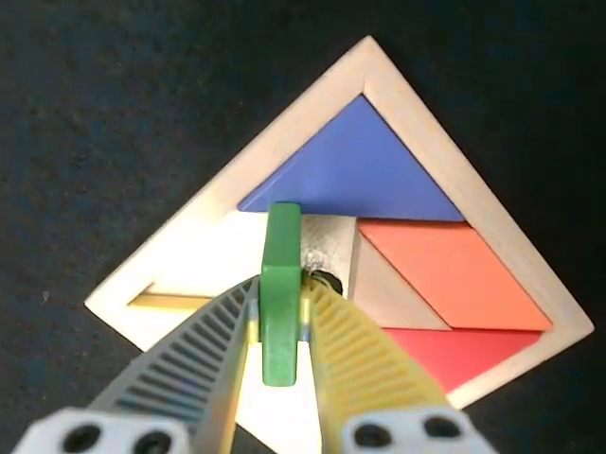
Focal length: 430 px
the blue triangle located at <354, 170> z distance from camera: 121 mm
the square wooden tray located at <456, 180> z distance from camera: 121 mm
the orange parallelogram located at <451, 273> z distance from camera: 134 mm
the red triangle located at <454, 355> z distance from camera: 150 mm
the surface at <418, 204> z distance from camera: 124 mm
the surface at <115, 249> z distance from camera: 132 mm
